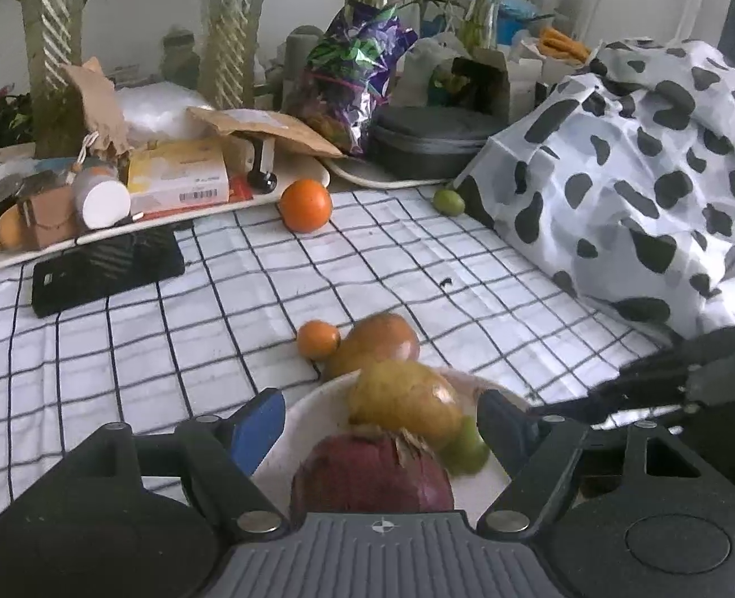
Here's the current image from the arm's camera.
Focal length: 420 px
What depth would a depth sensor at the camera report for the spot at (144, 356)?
It's 10.6 in away.
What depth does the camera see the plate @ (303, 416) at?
About 8.8 in from the camera.
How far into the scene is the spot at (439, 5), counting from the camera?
It's about 37.5 in away.
